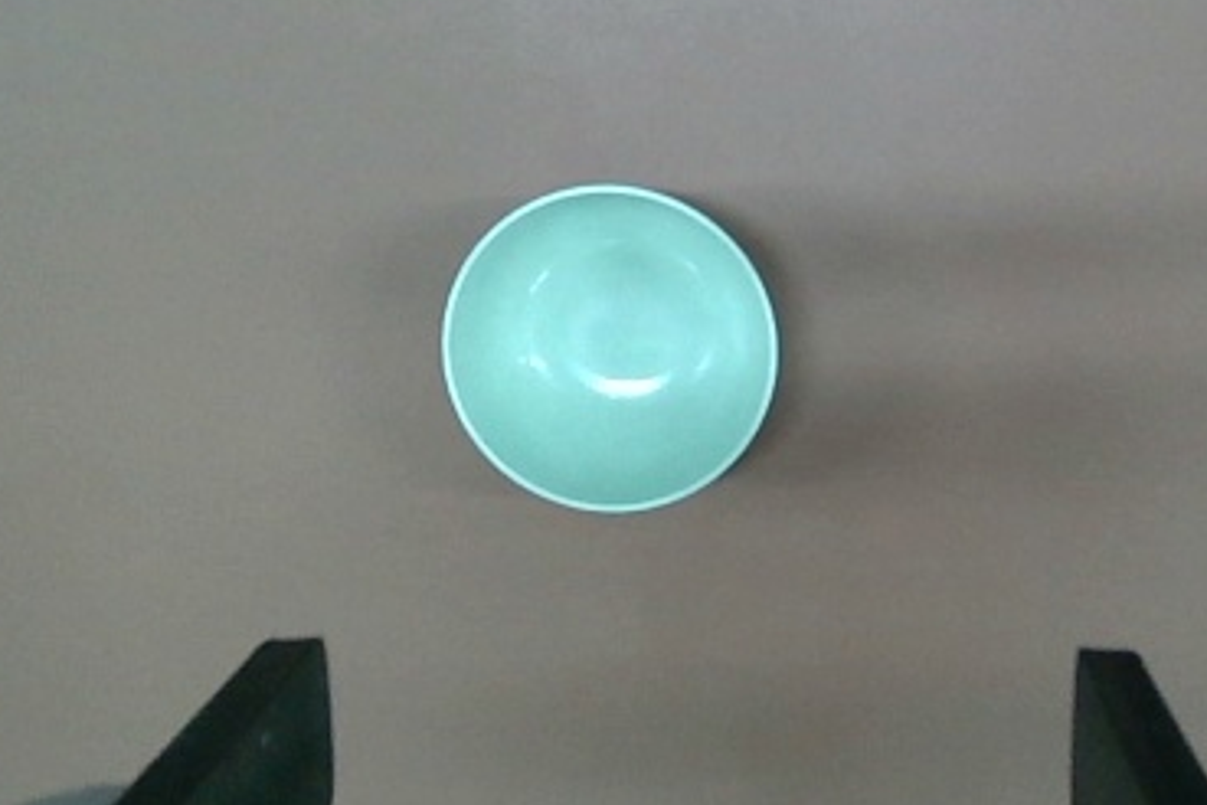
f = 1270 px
[request] How much is the width of the green bowl? Answer in a sentence.
[reply] The physical width of the green bowl comes out to 14 cm.
[request] how far away is the green bowl from the camera in this shot
Answer in a sentence.
[reply] The picture puts the green bowl at a depth of 56 cm.
